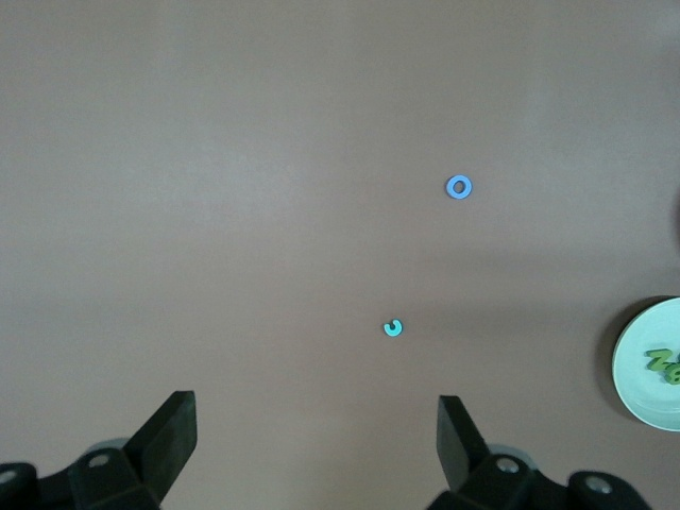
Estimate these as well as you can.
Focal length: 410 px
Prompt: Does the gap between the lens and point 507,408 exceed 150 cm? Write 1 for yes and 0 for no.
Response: 0

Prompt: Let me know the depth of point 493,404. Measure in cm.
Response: About 62.1 cm from the camera.

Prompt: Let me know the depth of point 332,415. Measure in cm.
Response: Roughly 63.2 cm.

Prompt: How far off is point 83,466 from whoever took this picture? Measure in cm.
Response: That's 10.5 cm.

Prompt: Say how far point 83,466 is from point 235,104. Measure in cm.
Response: About 56.0 cm.

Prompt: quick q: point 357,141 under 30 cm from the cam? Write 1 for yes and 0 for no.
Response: 0

